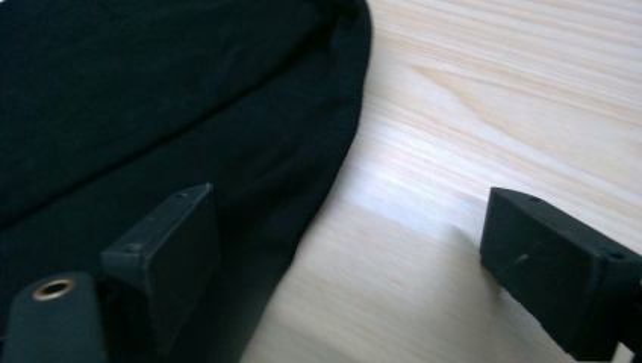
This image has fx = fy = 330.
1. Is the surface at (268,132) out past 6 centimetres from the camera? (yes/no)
Yes.
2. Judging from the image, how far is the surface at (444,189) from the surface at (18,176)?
Approx. 14.4 centimetres.
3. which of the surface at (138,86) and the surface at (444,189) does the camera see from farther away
The surface at (138,86).
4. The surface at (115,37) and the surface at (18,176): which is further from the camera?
The surface at (115,37).
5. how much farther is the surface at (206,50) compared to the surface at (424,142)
Approx. 2.1 centimetres.
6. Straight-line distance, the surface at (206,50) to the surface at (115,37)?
Approx. 5.5 centimetres.
